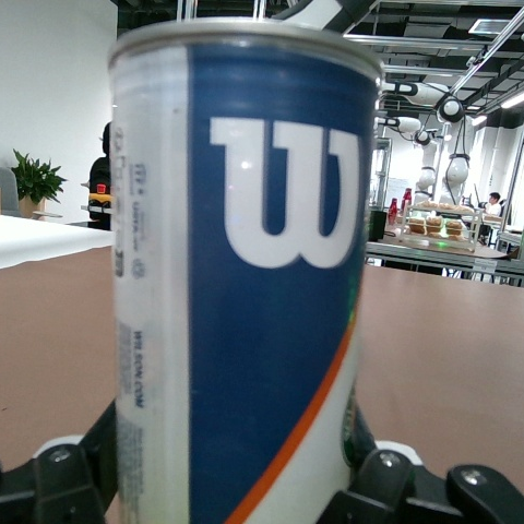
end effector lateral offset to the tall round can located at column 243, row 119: 0.3 in to the right
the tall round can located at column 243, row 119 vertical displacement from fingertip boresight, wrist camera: 3.8 in up
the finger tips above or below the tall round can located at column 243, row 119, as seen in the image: below
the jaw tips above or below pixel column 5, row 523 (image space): above
